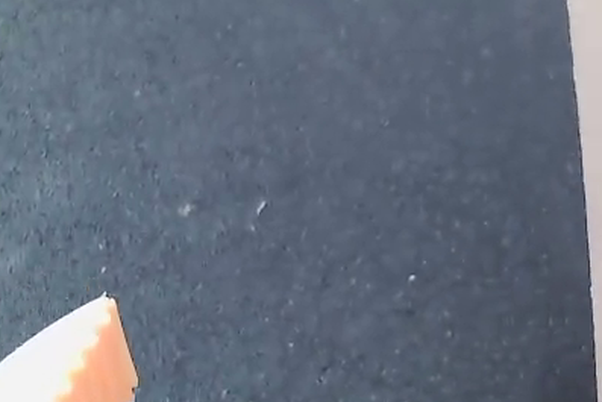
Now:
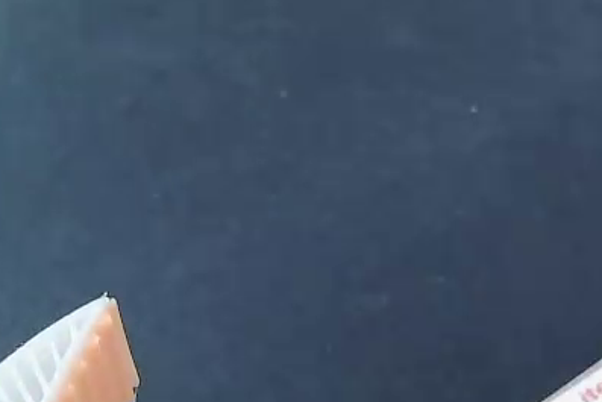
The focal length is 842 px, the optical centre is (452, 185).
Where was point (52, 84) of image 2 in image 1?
out of view
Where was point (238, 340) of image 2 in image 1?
[477, 111]
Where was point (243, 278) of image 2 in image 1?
[500, 25]
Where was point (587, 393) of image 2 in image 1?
out of view
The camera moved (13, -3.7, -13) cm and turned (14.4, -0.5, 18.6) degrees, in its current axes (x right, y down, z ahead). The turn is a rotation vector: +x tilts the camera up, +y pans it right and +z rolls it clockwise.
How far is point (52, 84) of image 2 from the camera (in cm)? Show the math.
In image 1: out of view, so can't triangulate
Depth by eye: about 52.7 cm
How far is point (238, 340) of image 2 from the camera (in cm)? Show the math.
In image 1: (477, 111)
Lens distortion: too large to triangulate
Depth by eye: about 43.2 cm
